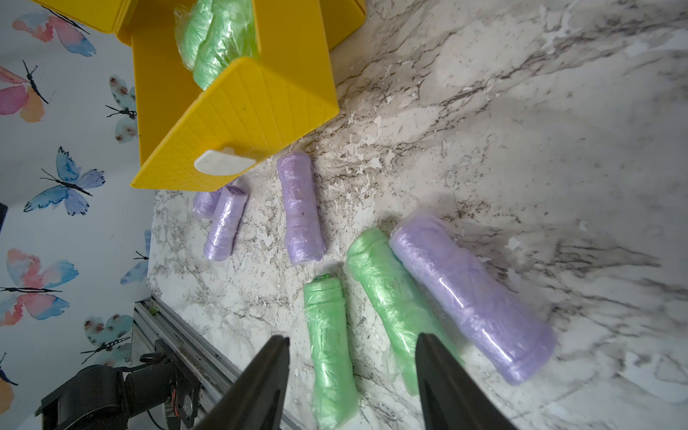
(1) Which direction, right or left, would the purple roll at (517, 341) travel in this view if relocated to the gripper's other side?
Solution: left
(2) If the only one of the green roll at (335, 395) and the purple roll at (517, 341) left unmoved is the one nearest the lens, is the green roll at (335, 395) left unmoved?
Solution: no
(3) Should a gripper that must stay clear of the green roll at (335, 395) avoid moving right from the purple roll at (517, 341), as seen by the camera?
Solution: no
